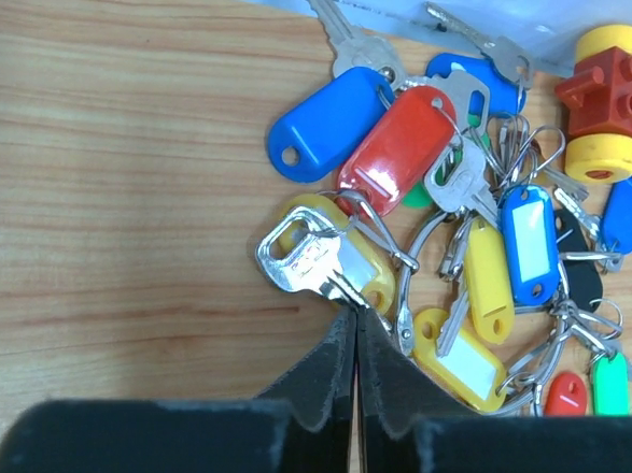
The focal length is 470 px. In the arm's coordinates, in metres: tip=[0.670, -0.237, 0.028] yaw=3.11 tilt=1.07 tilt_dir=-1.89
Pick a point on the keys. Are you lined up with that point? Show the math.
Keys: pixel (528, 230)
Where the gripper would land if it went straight down: (353, 316)
Offset right in the picture ≈ 0.065 m
Offset up in the picture ≈ 0.032 m
Picture right, in the arm's axes = (cos(yaw), sin(yaw)) = (cos(3.11), sin(3.11)) = (-1.000, 0.032)
Picture up, in the arm's axes = (-sin(yaw), cos(yaw)) = (-0.032, -1.000)
Move = offset right * picture right + offset up * picture up = 0.065 * (-1.000, 0.032) + 0.032 * (-0.032, -1.000) = (-0.066, -0.030) m
Target = tip + move = (0.670, -0.237) + (-0.066, -0.030) = (0.604, -0.267) m
Length of the move = sqrt((-0.066)^2 + (-0.030)^2) = 0.072 m
Lined up (within 0.02 m)? 0.072 >= 0.02, so no
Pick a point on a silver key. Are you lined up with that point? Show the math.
Silver key: pixel (310, 253)
Where the gripper would land if it went straight down: (353, 316)
Offset right in the picture ≈ -0.019 m
Offset up in the picture ≈ 0.018 m
Picture right, in the arm's axes = (cos(yaw), sin(yaw)) = (cos(3.11), sin(3.11)) = (-1.000, 0.032)
Picture up, in the arm's axes = (-sin(yaw), cos(yaw)) = (-0.032, -1.000)
Move = offset right * picture right + offset up * picture up = -0.019 * (-1.000, 0.032) + 0.018 * (-0.032, -1.000) = (0.018, -0.019) m
Target = tip + move = (0.670, -0.237) + (0.018, -0.019) = (0.688, -0.256) m
Length of the move = sqrt(0.018^2 + (-0.019)^2) = 0.026 m
Lined up (within 0.02 m)? 0.026 >= 0.02, so no
